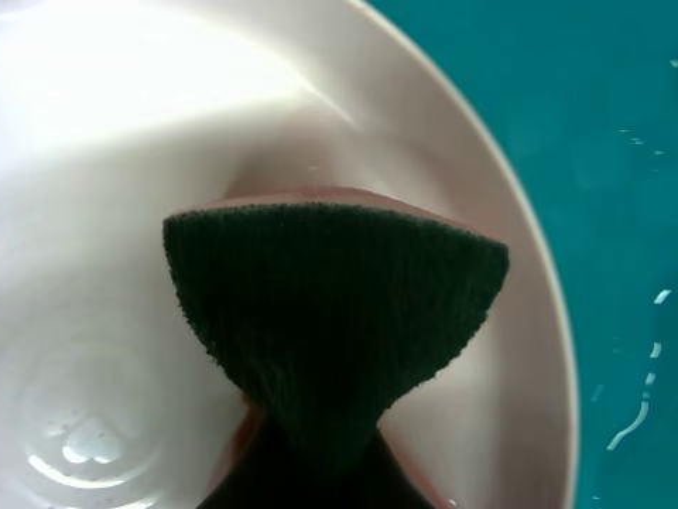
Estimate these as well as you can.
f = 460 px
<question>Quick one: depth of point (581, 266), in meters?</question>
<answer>About 0.106 m</answer>
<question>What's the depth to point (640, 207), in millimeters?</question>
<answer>About 107 mm</answer>
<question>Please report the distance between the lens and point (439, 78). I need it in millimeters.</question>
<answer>About 98 mm</answer>
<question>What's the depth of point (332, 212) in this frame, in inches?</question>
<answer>About 2.6 in</answer>
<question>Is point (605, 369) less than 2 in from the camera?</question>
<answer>No</answer>
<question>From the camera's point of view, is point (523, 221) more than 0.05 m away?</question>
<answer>Yes</answer>
